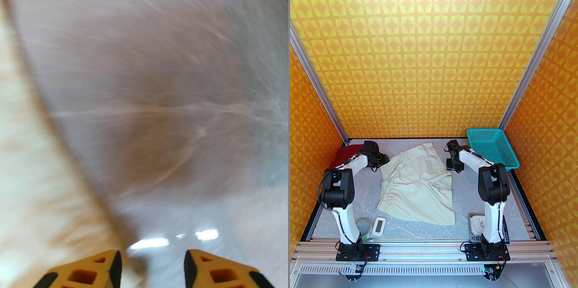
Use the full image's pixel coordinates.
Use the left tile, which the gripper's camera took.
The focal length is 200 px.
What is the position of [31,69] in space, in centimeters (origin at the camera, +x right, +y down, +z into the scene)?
(-7.4, -5.0, 10.3)

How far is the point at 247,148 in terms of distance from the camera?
0.353ft

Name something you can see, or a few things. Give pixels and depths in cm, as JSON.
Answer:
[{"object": "shorts", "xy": [4, 140], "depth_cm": 10.9}]

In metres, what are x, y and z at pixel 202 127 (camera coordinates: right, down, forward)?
(0.033, -0.009, 0.107)

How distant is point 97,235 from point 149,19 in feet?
0.464

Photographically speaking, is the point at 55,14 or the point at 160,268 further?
the point at 160,268

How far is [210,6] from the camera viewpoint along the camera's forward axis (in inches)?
3.78

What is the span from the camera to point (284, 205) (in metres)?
0.112

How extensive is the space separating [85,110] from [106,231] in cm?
7.6

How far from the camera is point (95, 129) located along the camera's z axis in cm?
10.8

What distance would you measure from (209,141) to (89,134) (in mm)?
69

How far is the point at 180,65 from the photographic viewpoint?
4.04 inches

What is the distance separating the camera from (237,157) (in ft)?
0.356

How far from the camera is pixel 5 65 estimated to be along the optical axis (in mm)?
103

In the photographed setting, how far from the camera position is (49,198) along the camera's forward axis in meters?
0.114

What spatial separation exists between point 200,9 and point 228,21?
20 millimetres
